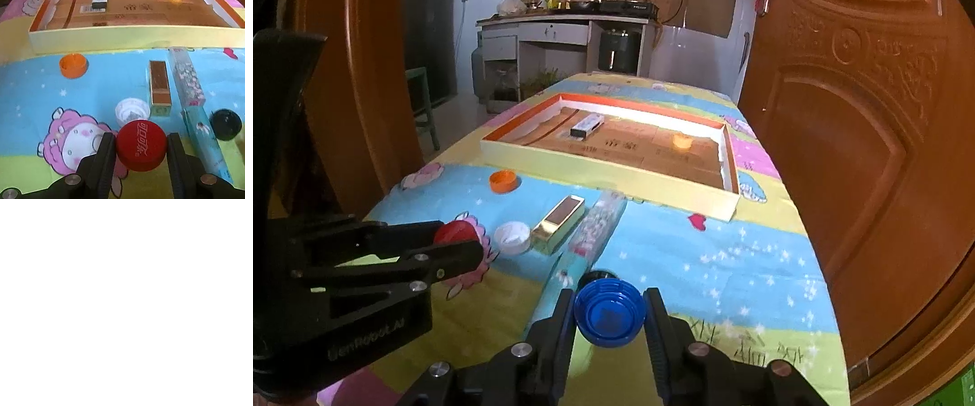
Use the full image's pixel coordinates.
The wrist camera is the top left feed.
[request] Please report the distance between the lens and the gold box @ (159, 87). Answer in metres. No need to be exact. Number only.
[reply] 0.20
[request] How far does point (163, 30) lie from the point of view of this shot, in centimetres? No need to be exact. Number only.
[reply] 24
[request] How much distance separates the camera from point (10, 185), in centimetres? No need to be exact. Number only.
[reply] 15
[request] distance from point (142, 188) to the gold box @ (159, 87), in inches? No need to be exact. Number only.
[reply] 4
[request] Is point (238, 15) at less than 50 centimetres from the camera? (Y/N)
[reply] Y.
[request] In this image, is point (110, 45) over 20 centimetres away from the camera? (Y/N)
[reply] Y.
